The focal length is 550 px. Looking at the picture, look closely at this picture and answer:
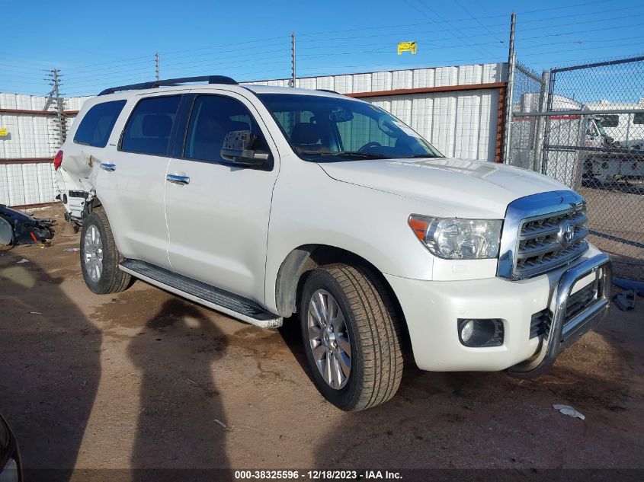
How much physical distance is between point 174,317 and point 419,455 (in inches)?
116

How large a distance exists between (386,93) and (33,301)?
724 cm

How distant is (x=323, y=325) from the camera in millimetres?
3414

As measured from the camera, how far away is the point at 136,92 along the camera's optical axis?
5.28m

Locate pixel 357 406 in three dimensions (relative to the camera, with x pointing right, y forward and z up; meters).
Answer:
(0.21, 3.21, -0.97)

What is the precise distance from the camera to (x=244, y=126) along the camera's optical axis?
13.2 ft

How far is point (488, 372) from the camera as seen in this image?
12.9ft

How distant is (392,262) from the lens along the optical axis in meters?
2.92

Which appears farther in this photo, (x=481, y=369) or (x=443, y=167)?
(x=443, y=167)

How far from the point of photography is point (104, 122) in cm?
571

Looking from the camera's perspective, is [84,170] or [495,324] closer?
[495,324]

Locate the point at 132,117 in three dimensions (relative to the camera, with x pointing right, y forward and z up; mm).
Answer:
(-1806, 5211, 1175)

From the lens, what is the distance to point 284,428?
3.21 m

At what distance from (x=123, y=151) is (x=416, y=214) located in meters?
3.35

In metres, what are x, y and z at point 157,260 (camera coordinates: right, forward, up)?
(-1.45, 4.81, -0.17)

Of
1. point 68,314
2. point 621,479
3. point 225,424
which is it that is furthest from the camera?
point 68,314

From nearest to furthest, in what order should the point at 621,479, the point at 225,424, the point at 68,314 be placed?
the point at 621,479 < the point at 225,424 < the point at 68,314

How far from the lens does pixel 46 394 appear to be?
3578 mm

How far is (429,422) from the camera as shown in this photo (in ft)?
10.7

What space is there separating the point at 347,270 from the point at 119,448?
5.24 ft

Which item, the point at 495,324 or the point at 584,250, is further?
the point at 584,250

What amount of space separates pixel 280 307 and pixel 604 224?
8.90m

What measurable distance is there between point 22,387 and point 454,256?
2967 millimetres
